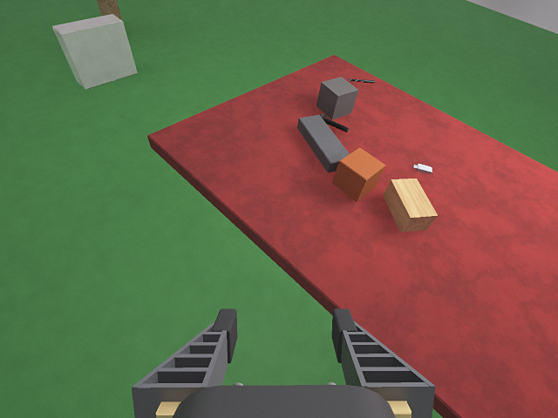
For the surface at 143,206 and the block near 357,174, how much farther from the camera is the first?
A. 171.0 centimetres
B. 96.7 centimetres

B. 96.7 centimetres

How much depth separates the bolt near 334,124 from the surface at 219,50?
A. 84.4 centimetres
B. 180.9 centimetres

B. 180.9 centimetres

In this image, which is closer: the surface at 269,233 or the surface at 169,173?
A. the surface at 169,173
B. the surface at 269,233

B. the surface at 269,233

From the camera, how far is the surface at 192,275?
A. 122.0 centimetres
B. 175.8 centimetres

A. 122.0 centimetres

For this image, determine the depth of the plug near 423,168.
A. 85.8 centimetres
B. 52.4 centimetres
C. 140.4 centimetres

B. 52.4 centimetres

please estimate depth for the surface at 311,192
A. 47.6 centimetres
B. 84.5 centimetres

A. 47.6 centimetres

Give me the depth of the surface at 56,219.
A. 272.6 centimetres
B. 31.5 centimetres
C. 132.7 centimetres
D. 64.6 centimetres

C. 132.7 centimetres

